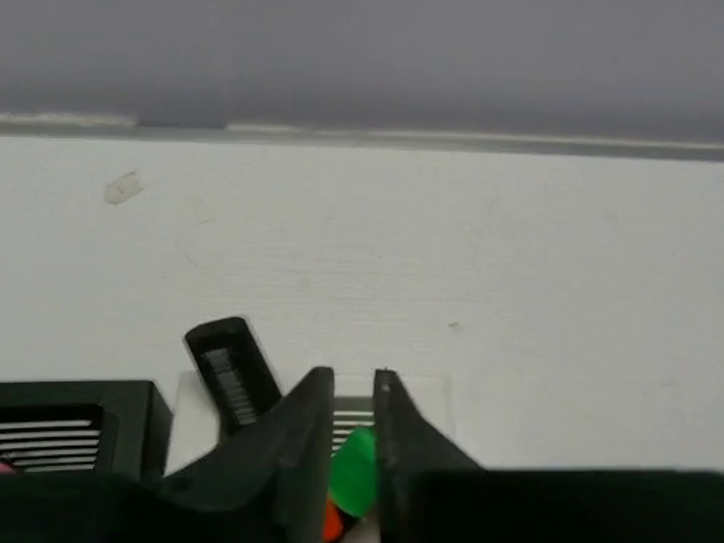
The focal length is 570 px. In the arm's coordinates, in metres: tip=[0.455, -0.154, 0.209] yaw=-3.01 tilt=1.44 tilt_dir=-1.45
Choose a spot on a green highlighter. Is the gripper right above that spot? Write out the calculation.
Green highlighter: pixel (353, 489)
Where the gripper would land: (316, 533)
Gap right in the image ≈ 0.011 m
Gap up in the image ≈ 0.001 m
Image right, in the arm's axes = (cos(yaw), sin(yaw)) = (cos(-3.01), sin(-3.01)) = (-0.991, -0.131)
Image up, in the arm's axes = (-sin(yaw), cos(yaw)) = (0.131, -0.991)
Move = gap right × image right + gap up × image up = 0.011 × (-0.991, -0.131) + 0.001 × (0.131, -0.991) = (-0.011, -0.002) m
Goal = tip + move = (0.455, -0.154) + (-0.011, -0.002) = (0.444, -0.156) m
Length of the move = √((-0.011)² + (-0.002)²) = 0.011 m
Lined up (within 0.02 m)? 0.011 < 0.02, so yes
